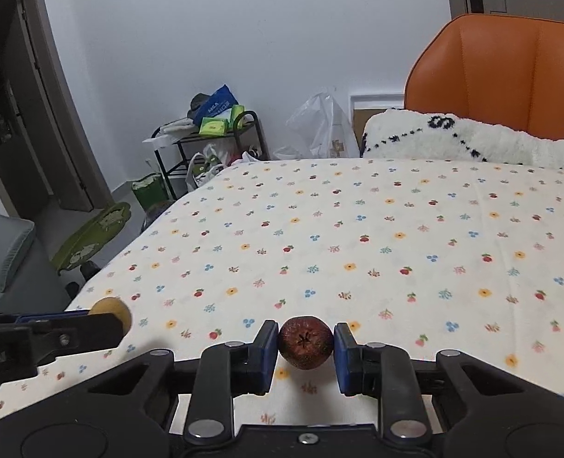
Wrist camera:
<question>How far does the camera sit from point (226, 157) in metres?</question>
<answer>About 1.73 m.</answer>
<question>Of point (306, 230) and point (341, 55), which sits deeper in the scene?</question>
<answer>The more distant is point (341, 55).</answer>
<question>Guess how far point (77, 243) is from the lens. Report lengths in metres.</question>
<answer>2.14 m or so.</answer>
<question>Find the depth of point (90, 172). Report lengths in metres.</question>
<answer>2.35 m.</answer>
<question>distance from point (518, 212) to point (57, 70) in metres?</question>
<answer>About 2.73 m apart.</answer>
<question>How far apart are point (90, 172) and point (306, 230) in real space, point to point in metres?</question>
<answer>Close to 2.60 m.</answer>
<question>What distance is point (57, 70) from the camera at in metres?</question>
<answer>Around 1.91 m.</answer>
